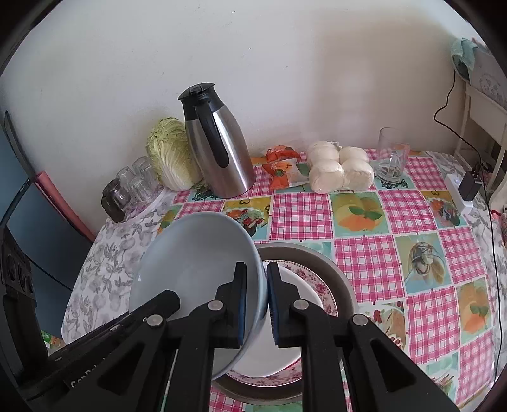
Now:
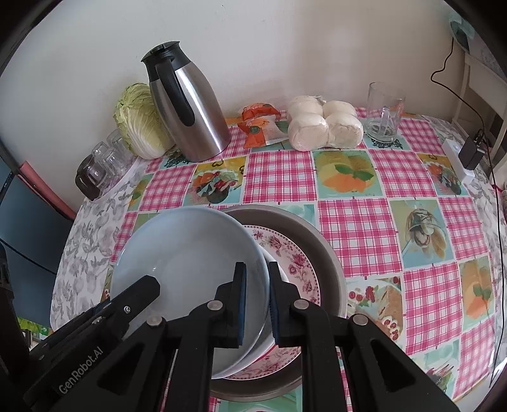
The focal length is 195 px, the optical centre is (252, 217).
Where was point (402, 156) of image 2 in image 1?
[407, 195]
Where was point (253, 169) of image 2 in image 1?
[278, 209]
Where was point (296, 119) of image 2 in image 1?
[316, 165]
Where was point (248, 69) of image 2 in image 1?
[272, 112]
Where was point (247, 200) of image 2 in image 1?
[273, 237]
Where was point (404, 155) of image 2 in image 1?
[409, 193]
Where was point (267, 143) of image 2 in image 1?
[290, 185]
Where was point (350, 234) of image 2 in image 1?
[361, 267]
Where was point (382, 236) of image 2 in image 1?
[388, 268]
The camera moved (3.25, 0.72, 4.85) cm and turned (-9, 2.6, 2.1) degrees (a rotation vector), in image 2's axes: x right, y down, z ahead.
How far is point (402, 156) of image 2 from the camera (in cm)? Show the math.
Same point in image 1: (407, 195)
Lens distortion: too large to triangulate
Depth by eye ≈ 30.0 cm
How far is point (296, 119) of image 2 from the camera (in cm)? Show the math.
Same point in image 1: (316, 165)
Lens distortion: too large to triangulate
Depth by eye ≈ 31.3 cm
